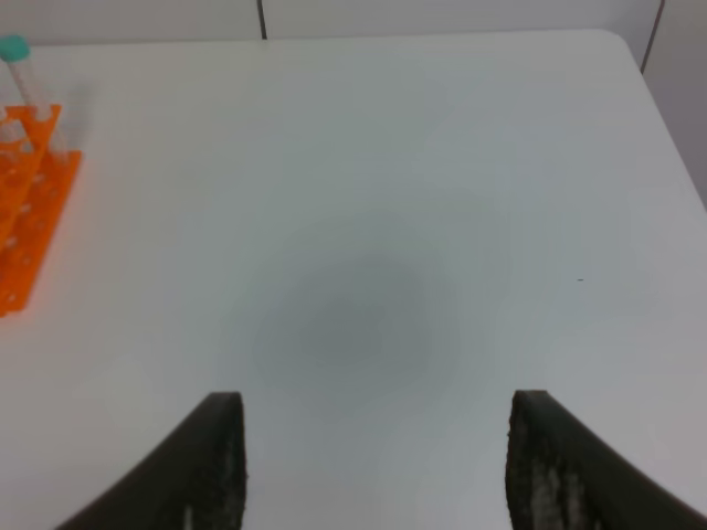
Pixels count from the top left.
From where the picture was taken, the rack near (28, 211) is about 49.6 centimeters away.
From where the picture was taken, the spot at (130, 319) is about 45.2 centimeters away.
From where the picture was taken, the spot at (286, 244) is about 49.6 centimeters away.
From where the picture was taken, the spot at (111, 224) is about 51.1 centimeters away.
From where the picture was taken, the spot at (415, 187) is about 53.6 centimeters away.
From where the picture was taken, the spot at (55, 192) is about 52.0 centimeters away.
